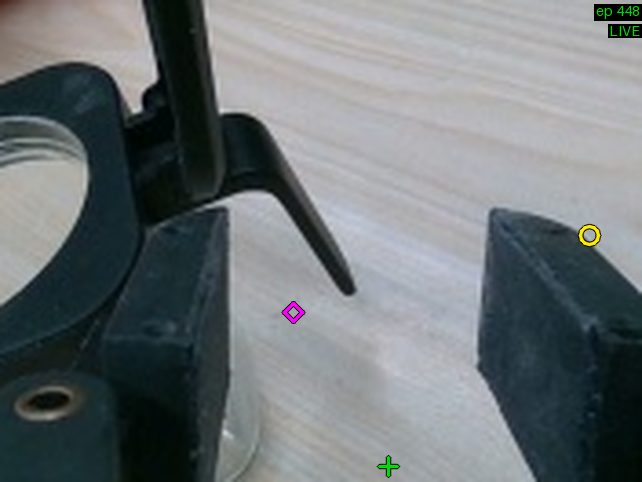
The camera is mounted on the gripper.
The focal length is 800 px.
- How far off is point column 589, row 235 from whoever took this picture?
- 212 millimeters
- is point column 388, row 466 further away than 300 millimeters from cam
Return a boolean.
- false
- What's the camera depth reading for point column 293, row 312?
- 217 millimeters
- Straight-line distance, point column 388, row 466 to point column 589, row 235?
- 81 millimeters
